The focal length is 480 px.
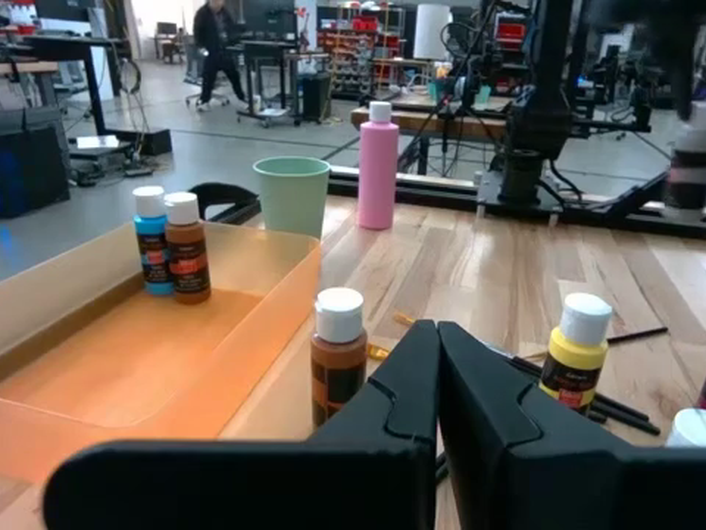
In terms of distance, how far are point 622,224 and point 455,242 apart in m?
0.317

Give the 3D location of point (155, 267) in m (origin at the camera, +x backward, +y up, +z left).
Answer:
(-0.463, -0.002, 0.185)

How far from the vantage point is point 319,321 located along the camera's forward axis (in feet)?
0.877

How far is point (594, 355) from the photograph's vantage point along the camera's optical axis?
0.906 ft

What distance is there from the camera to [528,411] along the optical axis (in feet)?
0.209

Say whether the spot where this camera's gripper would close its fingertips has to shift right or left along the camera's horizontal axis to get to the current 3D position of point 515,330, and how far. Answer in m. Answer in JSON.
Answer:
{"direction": "right", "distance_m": 0.124}

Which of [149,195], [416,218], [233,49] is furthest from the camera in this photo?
[233,49]

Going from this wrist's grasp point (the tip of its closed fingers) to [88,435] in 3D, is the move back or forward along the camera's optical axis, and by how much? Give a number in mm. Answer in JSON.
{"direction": "forward", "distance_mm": 136}

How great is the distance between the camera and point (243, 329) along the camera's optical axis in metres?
0.309

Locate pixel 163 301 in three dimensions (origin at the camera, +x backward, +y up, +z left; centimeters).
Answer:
(-43.8, -3.2, 16.7)

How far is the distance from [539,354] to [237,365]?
239 mm

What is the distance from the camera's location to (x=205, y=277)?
18.18 inches

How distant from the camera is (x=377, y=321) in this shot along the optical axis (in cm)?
41.0

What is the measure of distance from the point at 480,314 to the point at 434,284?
67 millimetres

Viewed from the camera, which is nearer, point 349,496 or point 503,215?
point 349,496

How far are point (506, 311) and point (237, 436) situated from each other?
0.264 meters

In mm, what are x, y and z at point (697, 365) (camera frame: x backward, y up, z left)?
(-376, -85, -291)

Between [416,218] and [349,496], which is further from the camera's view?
[416,218]

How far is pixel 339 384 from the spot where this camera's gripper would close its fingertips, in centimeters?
17.6

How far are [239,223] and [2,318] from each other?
0.353 m

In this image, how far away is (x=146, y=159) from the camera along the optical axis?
3.785 m

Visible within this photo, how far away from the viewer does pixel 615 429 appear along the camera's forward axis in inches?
12.08

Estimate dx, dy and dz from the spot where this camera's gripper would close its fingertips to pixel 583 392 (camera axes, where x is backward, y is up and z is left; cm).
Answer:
(-17.6, -5.9, -12.4)

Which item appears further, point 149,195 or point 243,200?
point 243,200

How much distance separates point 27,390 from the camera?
0.326 m

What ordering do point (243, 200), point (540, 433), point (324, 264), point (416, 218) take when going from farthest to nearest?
point (243, 200) > point (416, 218) > point (324, 264) > point (540, 433)

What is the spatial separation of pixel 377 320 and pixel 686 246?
50.2 centimetres
